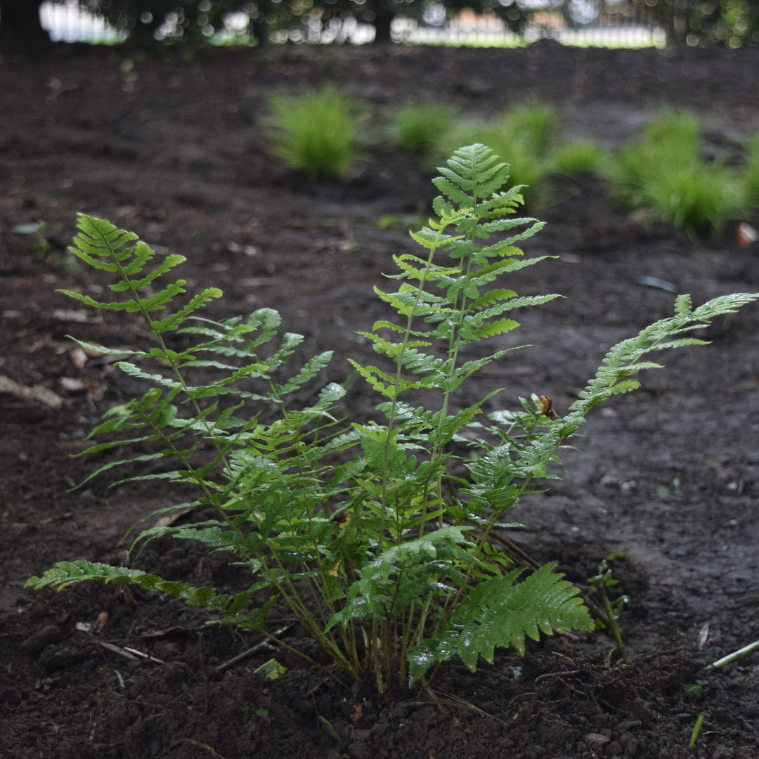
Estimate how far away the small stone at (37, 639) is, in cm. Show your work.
Opposite edges: (21, 651), (59, 628)
True size ≈ 11.0 cm
Size in pixels = √((59 − 21)² + (651 − 628)²) = 44 px
Focal length ≈ 710 px
Depth = focal length × true size / size in pixels = 710 × 11.0 / 44 = 177.5 cm
